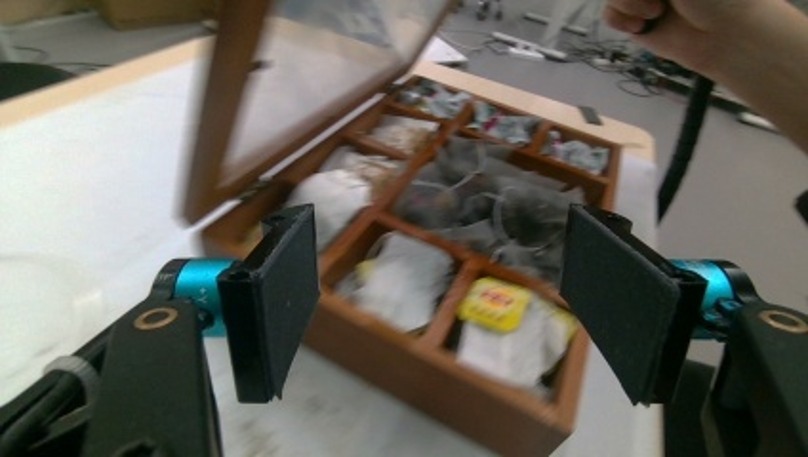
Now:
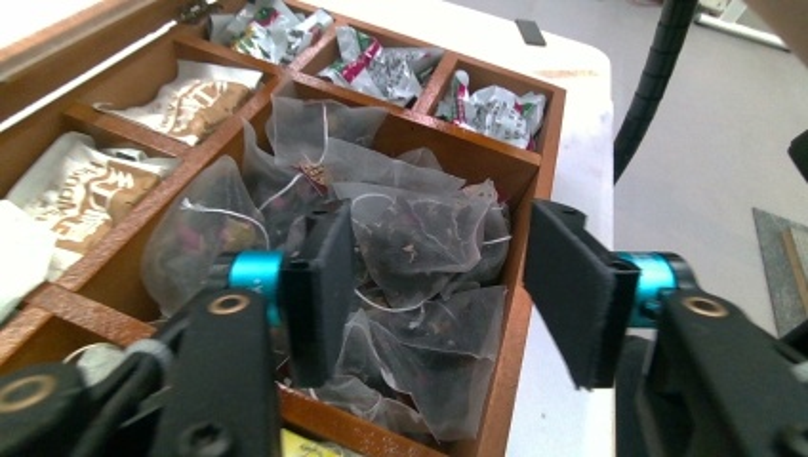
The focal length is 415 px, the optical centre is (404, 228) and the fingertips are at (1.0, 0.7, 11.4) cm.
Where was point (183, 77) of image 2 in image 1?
[387, 123]
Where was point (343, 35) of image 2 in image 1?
[479, 106]
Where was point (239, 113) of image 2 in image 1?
[430, 142]
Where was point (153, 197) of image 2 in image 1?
[395, 178]
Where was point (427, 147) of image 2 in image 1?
[536, 171]
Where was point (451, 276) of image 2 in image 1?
[558, 234]
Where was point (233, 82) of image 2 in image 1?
[422, 127]
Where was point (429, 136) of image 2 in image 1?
[538, 164]
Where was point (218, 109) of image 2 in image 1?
[416, 140]
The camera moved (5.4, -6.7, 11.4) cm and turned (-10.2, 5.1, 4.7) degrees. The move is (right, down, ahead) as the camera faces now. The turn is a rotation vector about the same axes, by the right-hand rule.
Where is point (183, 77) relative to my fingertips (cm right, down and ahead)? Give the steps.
Same point in image 1: (387, 123)
Lens distortion: small
Corrected for the turn = (387, 123) rotated by (10.2, -5.1, -4.7) degrees = (335, 42)
Shift in x = 335 - 183 = 152 px
Pixels from centre = 335 - 404 = -69 px
Depth = (focal length * move right - pixels from centre * move ahead) / shift = (415 * 5.4 - (-69) * 11.4) / 152 = (2241 - (-786.6)) / 152 = 3027.6 / 152 = 19.9 cm
Right of the camera = (x - centre x) * depth / focal length = (183 - 404) * 19.9 / 415 = -10.6 cm
Down from the camera = (y - centre y) * depth / focal length = (77 - 228) * 19.9 / 415 = -7.2 cm
Offset = (right, down, depth) - fingertips = (-10.6, -7.2, 19.9) - (1.0, 0.7, 11.4) = (-11.6, -7.9, 8.5) cm
Between the fingers? no
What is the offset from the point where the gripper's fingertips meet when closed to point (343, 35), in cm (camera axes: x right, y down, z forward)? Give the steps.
Same point in image 1: (479, 106)
Lens distortion: small
Corrected for the turn = (479, 106) rotated by (10.2, -5.1, -4.7) degrees = (431, 18)
Shift in x = 431 - 343 = 88 px
Pixels from centre = 431 - 404 = 27 px
Depth = (focal length * move right - pixels from centre * move ahead) / shift = (415 * 5.4 - 27 * 11.4) / 88 = (2241 - 307.8) / 88 = 1933.2 / 88 = 22.0 cm
Right of the camera = (x - centre x) * depth / focal length = (343 - 404) * 22.0 / 415 = -3.2 cm
Down from the camera = (y - centre y) * depth / focal length = (35 - 228) * 22.0 / 415 = -10.2 cm
Offset = (right, down, depth) - fingertips = (-3.2, -10.2, 22.0) - (1.0, 0.7, 11.4) = (-4.2, -10.9, 10.6) cm
Between the fingers? no
